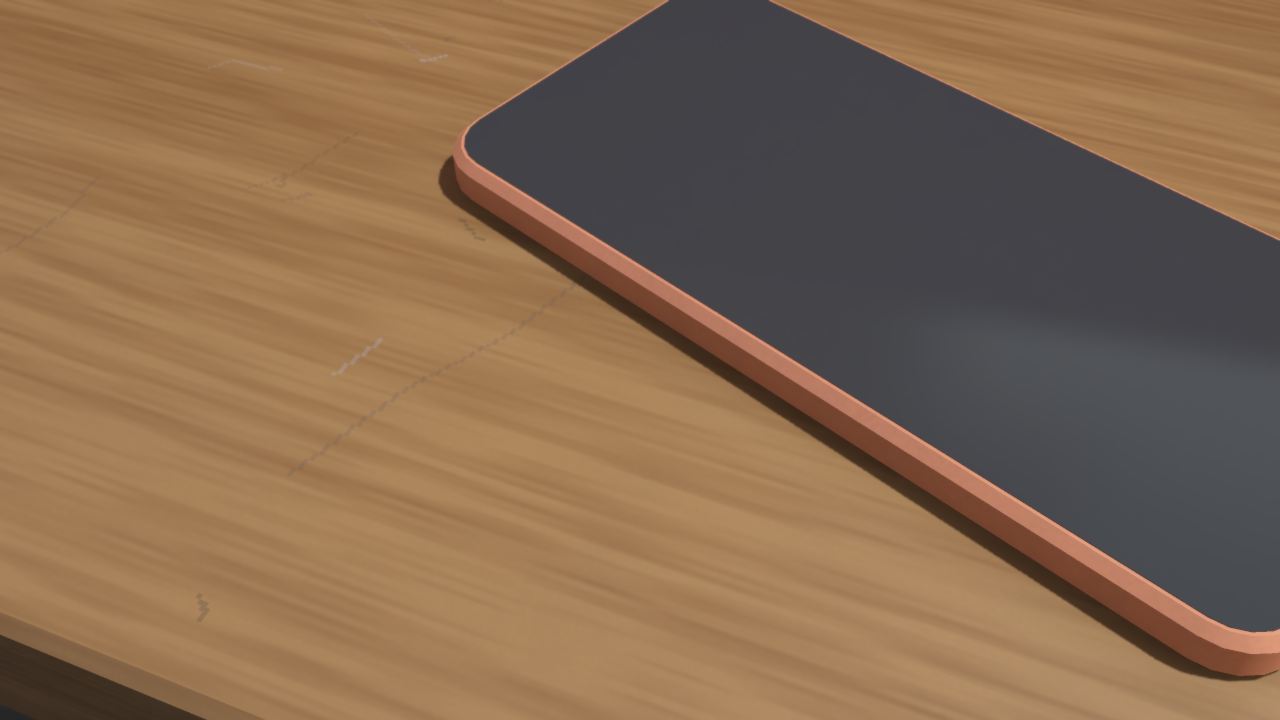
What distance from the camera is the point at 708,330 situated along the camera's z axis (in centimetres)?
20.3

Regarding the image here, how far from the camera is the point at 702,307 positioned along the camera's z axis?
203 millimetres

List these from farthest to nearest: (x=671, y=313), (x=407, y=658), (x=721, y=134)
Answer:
1. (x=721, y=134)
2. (x=671, y=313)
3. (x=407, y=658)

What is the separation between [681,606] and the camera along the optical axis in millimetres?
178

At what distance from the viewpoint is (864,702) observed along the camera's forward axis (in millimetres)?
168

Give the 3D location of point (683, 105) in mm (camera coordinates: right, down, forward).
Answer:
(7, -43, 235)

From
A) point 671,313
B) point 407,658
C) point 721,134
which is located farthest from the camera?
point 721,134

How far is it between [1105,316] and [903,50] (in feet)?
0.264

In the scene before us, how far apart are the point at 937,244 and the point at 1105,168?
0.034m

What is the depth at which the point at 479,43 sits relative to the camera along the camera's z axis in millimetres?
263

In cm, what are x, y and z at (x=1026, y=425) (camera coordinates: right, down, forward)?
(5.2, 0.9, 18.6)

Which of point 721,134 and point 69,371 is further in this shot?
point 721,134

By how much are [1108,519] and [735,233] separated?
7.0 cm

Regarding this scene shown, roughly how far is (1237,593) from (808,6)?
0.479 feet

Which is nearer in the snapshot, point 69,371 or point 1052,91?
point 69,371

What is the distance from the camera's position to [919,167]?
22.3cm

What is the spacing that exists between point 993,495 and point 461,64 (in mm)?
133

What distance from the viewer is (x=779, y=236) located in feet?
0.698

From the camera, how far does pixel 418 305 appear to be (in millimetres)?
216

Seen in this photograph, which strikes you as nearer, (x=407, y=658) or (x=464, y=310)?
(x=407, y=658)

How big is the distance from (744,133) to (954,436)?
7.0cm

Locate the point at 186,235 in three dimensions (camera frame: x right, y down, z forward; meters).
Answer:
(-0.074, -0.020, 0.228)

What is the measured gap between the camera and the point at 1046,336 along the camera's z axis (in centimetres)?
19.7
